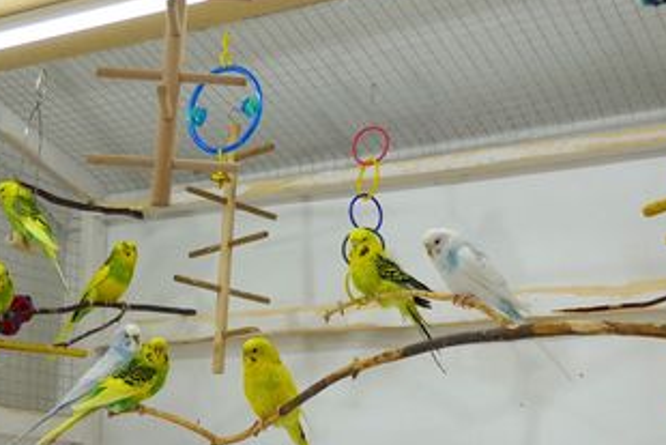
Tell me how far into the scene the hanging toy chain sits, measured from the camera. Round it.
2.2 m

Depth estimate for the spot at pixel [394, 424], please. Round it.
2.2 m

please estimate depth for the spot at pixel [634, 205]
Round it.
2.1 m

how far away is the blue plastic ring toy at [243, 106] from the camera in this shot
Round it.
1.9 m

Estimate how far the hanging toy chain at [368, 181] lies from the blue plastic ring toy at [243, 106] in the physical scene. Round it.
0.3 m

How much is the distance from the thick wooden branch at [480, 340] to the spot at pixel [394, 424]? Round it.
0.5 m

